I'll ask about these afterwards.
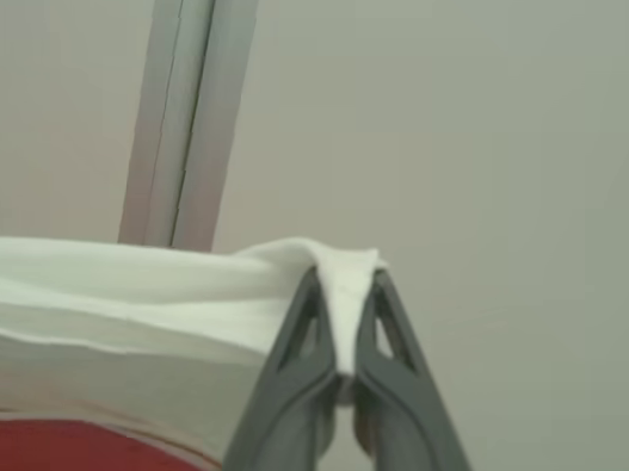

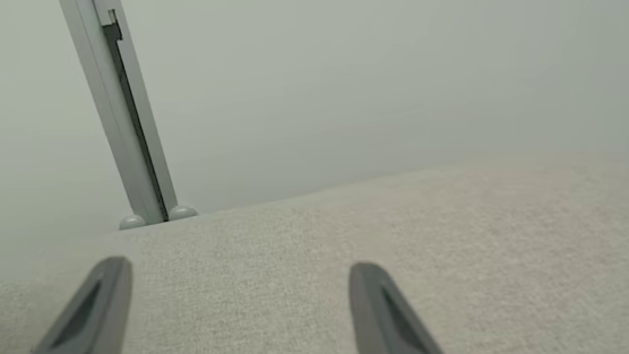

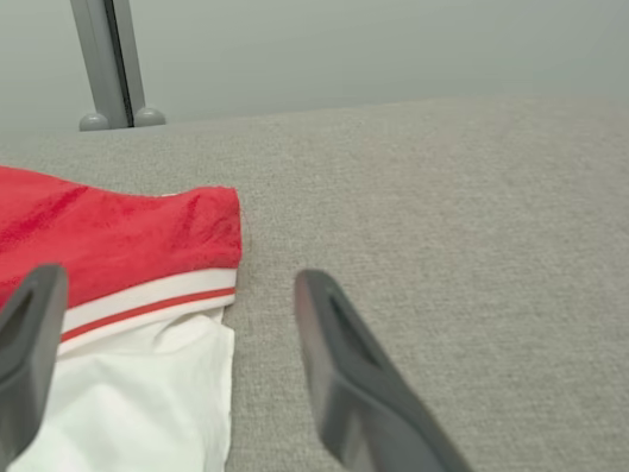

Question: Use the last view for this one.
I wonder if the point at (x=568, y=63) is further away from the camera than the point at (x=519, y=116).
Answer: Yes.

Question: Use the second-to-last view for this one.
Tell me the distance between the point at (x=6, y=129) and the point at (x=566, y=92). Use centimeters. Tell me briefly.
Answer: Straight line: 70.7 cm.

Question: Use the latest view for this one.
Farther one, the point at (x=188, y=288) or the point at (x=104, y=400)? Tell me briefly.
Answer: The point at (x=188, y=288) sits farther back.

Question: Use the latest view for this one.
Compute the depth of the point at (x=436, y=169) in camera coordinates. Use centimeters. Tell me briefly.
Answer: The camera is 37.0 cm from the point at (x=436, y=169).

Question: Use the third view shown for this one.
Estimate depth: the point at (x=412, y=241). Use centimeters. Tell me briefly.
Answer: It's 31.0 cm away.

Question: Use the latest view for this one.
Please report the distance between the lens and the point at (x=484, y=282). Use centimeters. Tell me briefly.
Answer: About 29.0 cm from the camera.

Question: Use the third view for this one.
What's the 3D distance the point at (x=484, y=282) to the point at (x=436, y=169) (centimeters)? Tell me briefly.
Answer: Looks like 10.1 cm.

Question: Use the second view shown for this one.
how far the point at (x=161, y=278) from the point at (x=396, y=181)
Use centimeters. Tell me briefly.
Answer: 20.5 cm or so.

